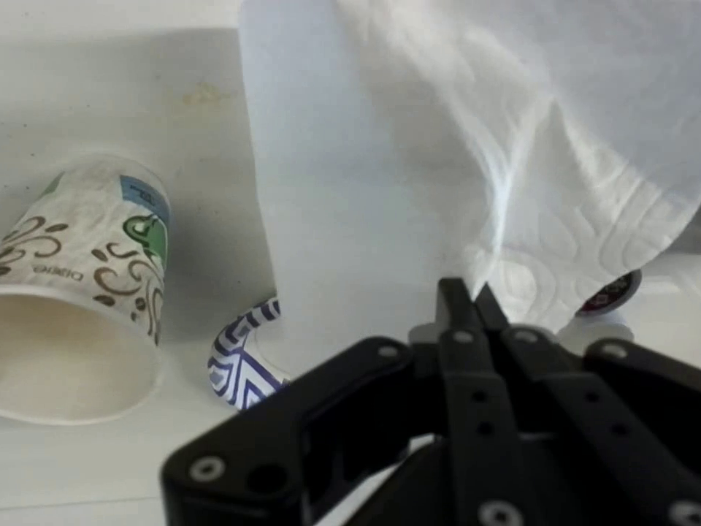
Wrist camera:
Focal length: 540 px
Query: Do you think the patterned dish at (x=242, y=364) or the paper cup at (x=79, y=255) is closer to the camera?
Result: the paper cup
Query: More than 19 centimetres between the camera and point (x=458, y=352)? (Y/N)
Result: N
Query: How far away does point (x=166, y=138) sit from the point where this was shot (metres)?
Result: 0.281 metres
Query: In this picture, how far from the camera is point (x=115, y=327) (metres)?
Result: 0.220 metres
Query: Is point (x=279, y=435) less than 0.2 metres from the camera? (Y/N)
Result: Y
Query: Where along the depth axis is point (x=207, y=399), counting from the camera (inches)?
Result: 17.2 inches
